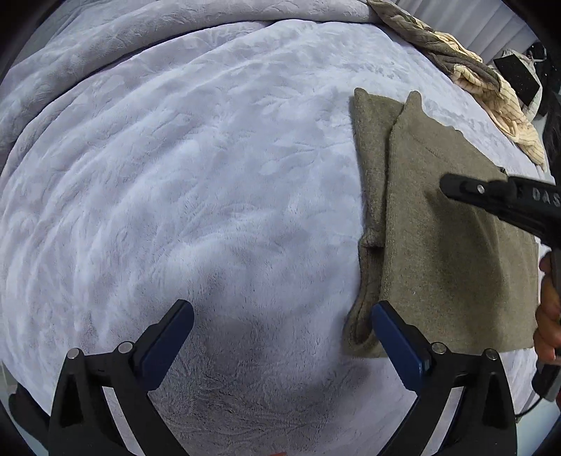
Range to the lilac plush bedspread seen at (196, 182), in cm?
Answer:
14.9
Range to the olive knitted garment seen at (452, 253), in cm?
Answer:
16.2
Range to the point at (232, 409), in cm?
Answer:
11.1
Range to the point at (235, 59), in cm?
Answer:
18.4
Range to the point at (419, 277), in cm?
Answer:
15.0
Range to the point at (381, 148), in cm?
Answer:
17.7
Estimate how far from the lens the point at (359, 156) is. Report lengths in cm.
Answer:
17.7
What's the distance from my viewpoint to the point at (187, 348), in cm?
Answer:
11.8
